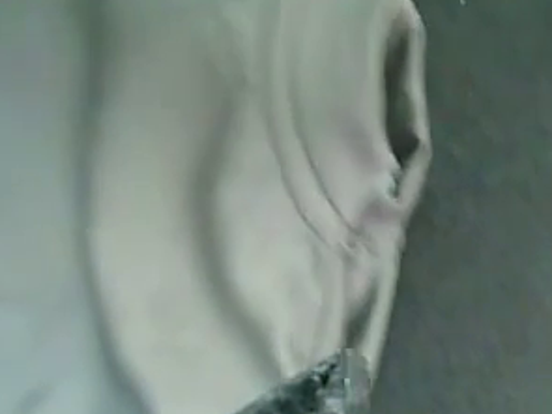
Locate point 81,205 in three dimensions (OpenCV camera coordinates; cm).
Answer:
(-5.1, 0.0, 23.7)

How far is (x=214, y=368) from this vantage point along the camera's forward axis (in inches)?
9.12

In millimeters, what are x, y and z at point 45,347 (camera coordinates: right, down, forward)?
(-61, 38, 240)

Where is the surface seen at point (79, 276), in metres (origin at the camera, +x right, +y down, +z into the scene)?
(-0.052, 0.019, 0.237)

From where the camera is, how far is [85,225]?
0.237 metres

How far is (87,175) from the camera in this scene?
23.7cm

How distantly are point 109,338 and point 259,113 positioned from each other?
7.2cm

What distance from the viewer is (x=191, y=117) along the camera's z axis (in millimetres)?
230

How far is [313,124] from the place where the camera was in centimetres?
22.4

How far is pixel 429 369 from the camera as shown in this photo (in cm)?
22.6

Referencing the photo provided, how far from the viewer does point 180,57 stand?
0.230 m

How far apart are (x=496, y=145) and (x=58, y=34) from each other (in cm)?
11.7

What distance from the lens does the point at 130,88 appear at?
0.233 meters

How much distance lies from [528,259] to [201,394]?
0.314ft

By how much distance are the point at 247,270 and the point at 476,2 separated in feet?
0.303

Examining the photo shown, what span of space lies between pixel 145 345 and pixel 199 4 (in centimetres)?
9.1

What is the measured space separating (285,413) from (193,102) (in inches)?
5.00

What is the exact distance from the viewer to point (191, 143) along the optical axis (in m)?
0.231
